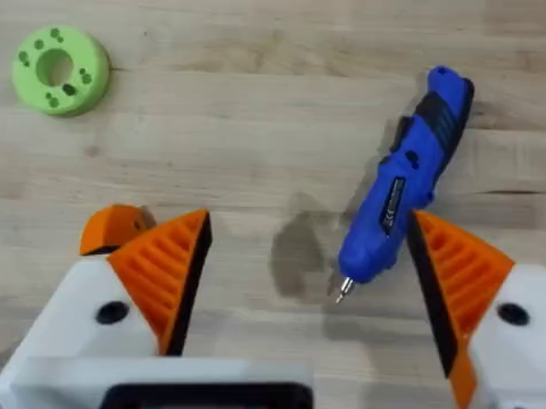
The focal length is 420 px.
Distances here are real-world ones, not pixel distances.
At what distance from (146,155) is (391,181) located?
239 mm

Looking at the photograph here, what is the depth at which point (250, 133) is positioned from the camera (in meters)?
0.408

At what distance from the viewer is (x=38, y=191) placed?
43.4 cm

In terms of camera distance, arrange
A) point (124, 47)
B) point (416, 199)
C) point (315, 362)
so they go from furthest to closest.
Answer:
1. point (124, 47)
2. point (315, 362)
3. point (416, 199)

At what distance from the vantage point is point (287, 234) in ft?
1.310

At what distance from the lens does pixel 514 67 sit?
378 millimetres

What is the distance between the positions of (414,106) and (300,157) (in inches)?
4.72

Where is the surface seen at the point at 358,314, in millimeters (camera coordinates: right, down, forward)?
(81, 103, 387)

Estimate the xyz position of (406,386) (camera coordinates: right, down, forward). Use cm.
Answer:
(12.4, 16.9, 37.8)

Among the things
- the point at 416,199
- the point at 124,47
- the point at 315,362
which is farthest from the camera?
the point at 124,47

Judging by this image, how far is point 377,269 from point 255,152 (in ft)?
0.526

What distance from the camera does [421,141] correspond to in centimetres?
34.9

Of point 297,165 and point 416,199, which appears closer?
point 416,199

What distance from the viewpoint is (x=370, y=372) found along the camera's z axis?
38.3cm

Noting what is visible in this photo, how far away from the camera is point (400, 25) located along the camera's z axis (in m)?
0.393

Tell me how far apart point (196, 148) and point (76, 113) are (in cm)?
12.3

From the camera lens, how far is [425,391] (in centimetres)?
37.6

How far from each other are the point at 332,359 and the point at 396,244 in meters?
0.128

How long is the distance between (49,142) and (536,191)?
47.6 centimetres

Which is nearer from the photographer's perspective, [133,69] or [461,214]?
[461,214]

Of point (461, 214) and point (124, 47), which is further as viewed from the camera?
point (124, 47)

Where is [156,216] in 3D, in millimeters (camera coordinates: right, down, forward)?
(-113, 12, 417)

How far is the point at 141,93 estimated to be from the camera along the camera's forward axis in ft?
1.393
